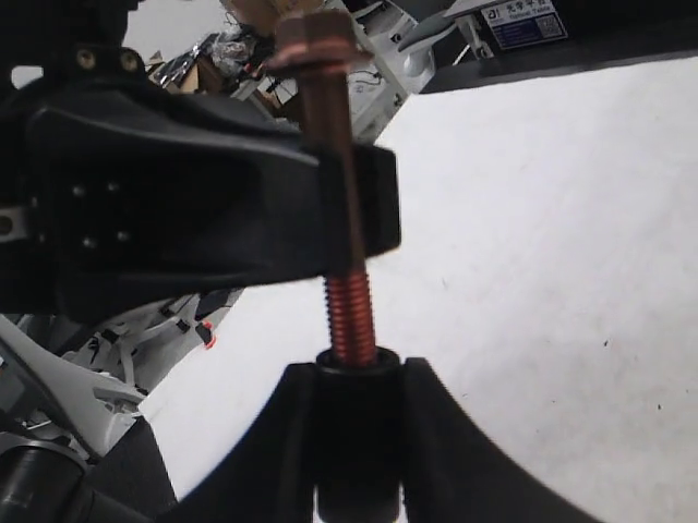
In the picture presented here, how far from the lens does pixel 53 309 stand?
0.525ft

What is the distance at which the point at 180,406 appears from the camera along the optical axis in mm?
629

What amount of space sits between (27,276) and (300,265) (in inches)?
3.92

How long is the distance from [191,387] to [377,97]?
6.725 ft

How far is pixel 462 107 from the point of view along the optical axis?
0.69 meters

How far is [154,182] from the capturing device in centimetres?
12.1

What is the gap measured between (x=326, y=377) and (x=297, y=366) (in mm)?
12

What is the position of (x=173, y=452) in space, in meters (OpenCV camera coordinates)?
(-0.191, 0.228, 0.574)

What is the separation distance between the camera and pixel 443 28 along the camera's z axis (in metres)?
1.23

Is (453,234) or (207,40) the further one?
(207,40)

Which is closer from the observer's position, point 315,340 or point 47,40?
point 47,40

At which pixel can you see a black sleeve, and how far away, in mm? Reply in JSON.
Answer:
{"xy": [356, 430], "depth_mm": 102}

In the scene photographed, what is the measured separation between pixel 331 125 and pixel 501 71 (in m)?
0.70

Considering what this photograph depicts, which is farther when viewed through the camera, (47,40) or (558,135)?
(558,135)

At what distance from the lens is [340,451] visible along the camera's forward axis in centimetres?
10.3

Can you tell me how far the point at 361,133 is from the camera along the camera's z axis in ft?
8.34

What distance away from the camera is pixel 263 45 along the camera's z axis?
7.317ft

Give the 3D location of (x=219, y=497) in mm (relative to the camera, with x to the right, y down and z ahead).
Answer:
(-17, 34, 71)
